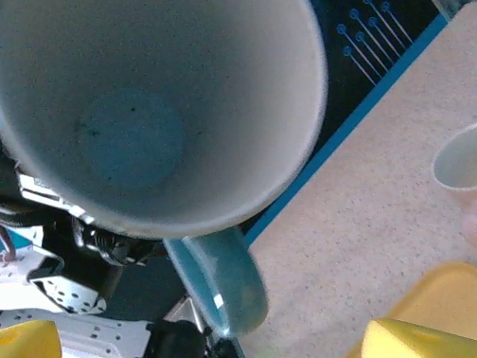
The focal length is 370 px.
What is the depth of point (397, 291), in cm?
41.3
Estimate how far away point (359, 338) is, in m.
0.413
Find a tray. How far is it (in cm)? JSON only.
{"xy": [459, 298], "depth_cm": 35.2}
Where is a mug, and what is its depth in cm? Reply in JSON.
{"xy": [160, 93], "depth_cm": 15.9}
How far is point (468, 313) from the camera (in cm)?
33.8
